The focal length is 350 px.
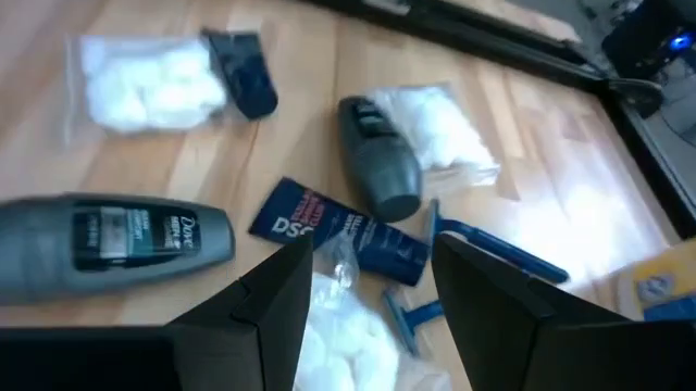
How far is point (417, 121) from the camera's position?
0.903ft

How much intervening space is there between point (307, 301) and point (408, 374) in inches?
4.92

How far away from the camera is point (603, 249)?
0.296m

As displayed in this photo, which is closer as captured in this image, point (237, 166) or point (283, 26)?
point (237, 166)

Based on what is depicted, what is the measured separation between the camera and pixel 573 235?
296 mm

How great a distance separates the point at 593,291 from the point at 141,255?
30.3cm

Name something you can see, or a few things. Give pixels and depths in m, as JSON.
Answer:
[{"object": "dark blue sachet", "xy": [335, 229], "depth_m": 0.207}, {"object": "grey Dove bottle", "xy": [109, 244], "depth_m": 0.147}]

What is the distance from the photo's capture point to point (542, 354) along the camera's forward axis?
0.059m

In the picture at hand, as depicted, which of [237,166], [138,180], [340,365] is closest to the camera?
[340,365]

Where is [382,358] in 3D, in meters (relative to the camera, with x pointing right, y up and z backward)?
(0.017, -0.080, -0.170)

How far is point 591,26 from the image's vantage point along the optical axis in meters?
3.162

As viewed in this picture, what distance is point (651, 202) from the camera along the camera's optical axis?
0.359 meters

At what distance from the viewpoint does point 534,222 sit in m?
0.289

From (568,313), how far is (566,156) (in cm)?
35.3

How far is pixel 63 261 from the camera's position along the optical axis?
13.7 cm

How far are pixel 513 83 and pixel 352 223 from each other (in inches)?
12.22

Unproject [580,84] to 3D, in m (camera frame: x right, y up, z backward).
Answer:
(0.297, 0.138, -0.445)

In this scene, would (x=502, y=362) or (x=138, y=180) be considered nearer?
(x=502, y=362)
